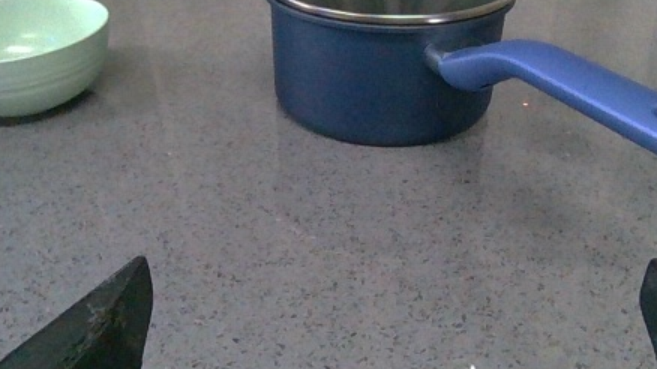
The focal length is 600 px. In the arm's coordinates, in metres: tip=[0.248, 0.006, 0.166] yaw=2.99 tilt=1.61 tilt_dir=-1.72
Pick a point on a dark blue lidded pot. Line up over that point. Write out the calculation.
Dark blue lidded pot: at (375, 65)
Spot straight below the gripper: below the image
Gap right in the image: about 0.012 m
Gap up in the image: about 0.260 m
Image right, in the arm's axes = (cos(yaw), sin(yaw)) = (cos(2.99), sin(2.99)) = (-0.989, 0.151)
Image up, in the arm's axes = (-sin(yaw), cos(yaw)) = (-0.151, -0.989)
Move = gap right * image right + gap up * image up = 0.012 * (-0.989, 0.151) + 0.260 * (-0.151, -0.989) = (-0.051, -0.255) m
Goal = tip + move = (0.248, 0.006) + (-0.051, -0.255) = (0.197, -0.249) m
Distance to move = sqrt((-0.051)^2 + (-0.255)^2) = 0.260 m
Lined up before moving (within 0.02 m)? 0.260 >= 0.02, so no
